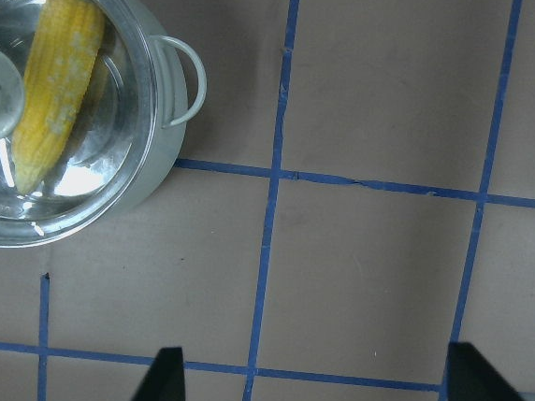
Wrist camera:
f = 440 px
how far till the fingertips are even with the lid at x=88, y=85
Report lengths in m. 0.268
how far till the fingertips are even with the corn at x=69, y=33
Report lengths in m. 0.228
What translation, sideways and vertical only, points the jaws at the lid at x=88, y=85? Report lengths in m. 0.195 left, 0.135 up
Would the gripper have to move left or right to meet the corn at x=69, y=33? left
Gripper vs the corn at x=69, y=33 in the camera picture: move up or move down to point straight at it? up
